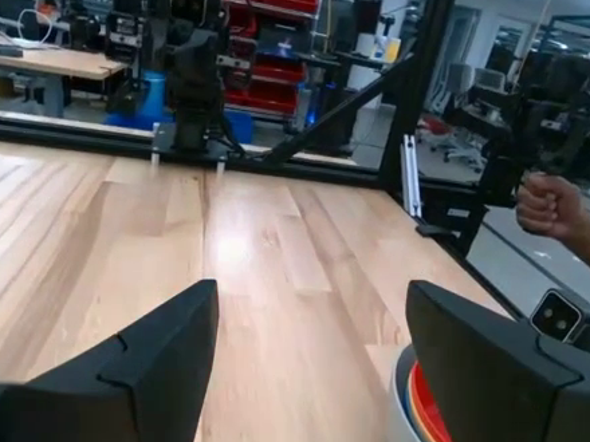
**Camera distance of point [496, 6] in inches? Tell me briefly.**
Looks like 192.4 inches.

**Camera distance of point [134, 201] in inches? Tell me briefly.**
Looks like 23.0 inches.

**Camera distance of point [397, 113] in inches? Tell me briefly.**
Looks like 32.2 inches.

